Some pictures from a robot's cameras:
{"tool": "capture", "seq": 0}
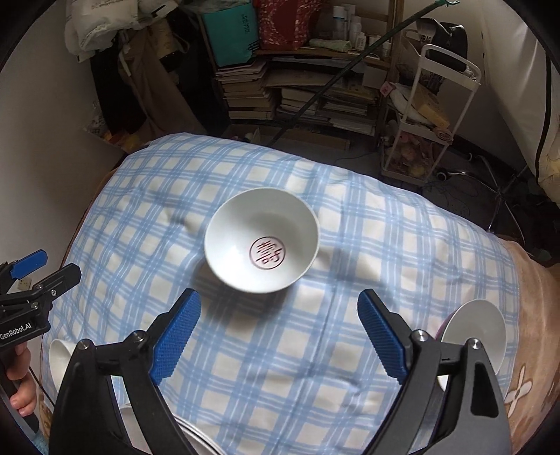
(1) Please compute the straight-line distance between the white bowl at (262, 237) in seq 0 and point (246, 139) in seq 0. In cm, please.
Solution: 73.7 cm
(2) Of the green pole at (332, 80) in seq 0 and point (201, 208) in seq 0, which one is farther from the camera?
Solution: the green pole at (332, 80) in seq 0
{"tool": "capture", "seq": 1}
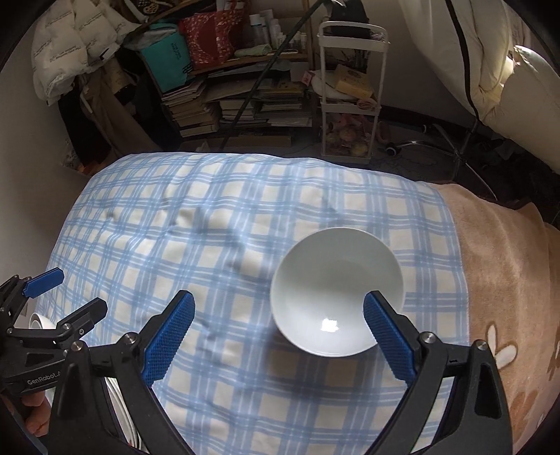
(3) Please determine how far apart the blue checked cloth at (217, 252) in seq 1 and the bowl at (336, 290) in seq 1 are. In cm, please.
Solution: 13.9 cm
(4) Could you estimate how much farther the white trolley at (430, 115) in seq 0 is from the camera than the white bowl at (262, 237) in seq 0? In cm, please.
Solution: 19.6 cm
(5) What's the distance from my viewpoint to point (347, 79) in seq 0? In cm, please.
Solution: 66.8 cm
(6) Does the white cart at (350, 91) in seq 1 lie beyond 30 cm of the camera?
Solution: yes
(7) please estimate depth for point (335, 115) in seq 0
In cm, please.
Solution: 78.0 cm
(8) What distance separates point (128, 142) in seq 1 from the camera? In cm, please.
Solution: 83.4 cm
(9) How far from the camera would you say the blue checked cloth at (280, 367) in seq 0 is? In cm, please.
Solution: 19.2 cm
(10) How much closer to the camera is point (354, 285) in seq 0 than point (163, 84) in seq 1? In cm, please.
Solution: 43.6 cm
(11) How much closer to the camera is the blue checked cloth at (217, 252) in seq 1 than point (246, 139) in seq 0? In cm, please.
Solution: 61.9 cm
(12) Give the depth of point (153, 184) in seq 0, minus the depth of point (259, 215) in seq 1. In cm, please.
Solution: 6.0 cm
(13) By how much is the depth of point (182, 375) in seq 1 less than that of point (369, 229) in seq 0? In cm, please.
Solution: 6.5 cm
